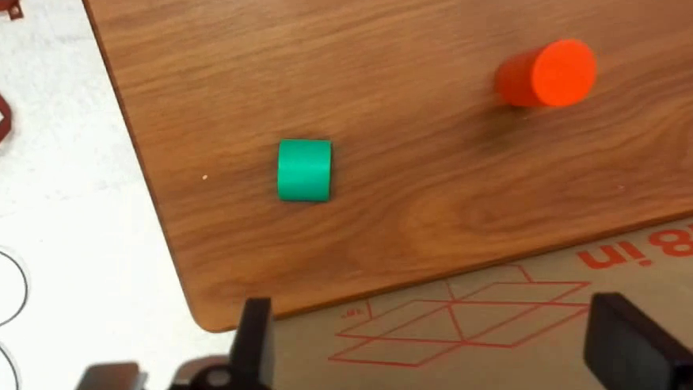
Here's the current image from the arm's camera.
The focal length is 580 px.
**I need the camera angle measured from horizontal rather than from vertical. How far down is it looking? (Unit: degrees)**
81°.

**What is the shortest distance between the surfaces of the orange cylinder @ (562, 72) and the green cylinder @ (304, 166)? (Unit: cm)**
9.6 cm.

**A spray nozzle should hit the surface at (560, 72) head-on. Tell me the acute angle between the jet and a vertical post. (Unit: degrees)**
4°.

